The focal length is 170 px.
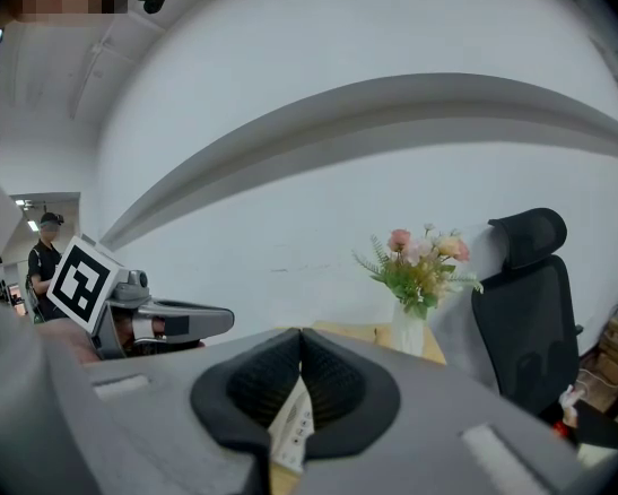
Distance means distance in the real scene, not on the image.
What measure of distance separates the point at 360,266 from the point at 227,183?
0.652 m

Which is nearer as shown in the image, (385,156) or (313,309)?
(385,156)

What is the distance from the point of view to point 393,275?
0.294 meters

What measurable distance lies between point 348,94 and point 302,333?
582mm

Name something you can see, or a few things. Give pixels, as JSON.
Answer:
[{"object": "telephone", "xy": [294, 426]}]

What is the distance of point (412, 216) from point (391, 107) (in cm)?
38.2

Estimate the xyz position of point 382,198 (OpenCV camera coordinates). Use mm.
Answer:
(242, -160, 525)

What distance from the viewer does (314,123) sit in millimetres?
522

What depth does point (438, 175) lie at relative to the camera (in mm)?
459

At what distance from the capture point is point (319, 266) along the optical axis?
62.0 centimetres

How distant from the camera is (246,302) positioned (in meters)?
0.743

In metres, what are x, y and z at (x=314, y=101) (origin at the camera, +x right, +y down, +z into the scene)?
(0.020, -0.423, 0.401)

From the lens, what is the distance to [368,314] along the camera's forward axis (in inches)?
23.31

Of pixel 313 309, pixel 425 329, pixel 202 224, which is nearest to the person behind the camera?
pixel 425 329

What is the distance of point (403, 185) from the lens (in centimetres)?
49.9

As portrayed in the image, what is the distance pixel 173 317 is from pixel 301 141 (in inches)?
25.13

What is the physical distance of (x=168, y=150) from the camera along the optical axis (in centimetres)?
56.9

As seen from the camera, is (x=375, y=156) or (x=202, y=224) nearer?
(x=375, y=156)
